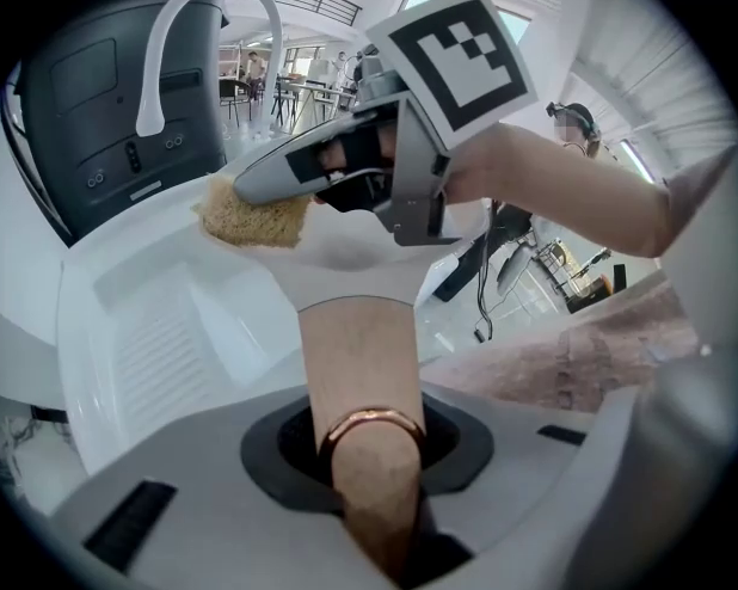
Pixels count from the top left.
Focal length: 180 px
<question>What's the length of the vector from the sponge at (254, 213) to the point at (428, 206)? Reply in plain English.</question>
<answer>Just about 12.6 centimetres.</answer>
<question>How distant is the point at (437, 227) from the point at (391, 137)? Reply in plain English.</question>
<answer>I'd say 7.9 centimetres.</answer>
<question>How much distance separates the camera from the sponge at (254, 213)? Reply in plain English.</question>
<answer>I'd estimate 11.4 centimetres.</answer>
<question>The point at (294, 233) and the point at (391, 137): which is further from the camera? Reply in plain English.</question>
<answer>It would be the point at (294, 233).</answer>
<question>Measure the point at (294, 233) to the point at (362, 140), straight line. Reply in plain English.</question>
<answer>approx 8.7 centimetres</answer>
<question>Checking: how far is the point at (472, 161) from my camera right now? Reply in plain English.</question>
<answer>Depth: 8.2 centimetres.</answer>
<question>So how much further back is the point at (437, 227) than the point at (428, 206), then? Reply in plain English.</question>
<answer>About 2.1 centimetres.</answer>
<question>Could you estimate how far the point at (493, 143) is from the camera? Reply in plain English.</question>
<answer>About 7.0 centimetres.</answer>
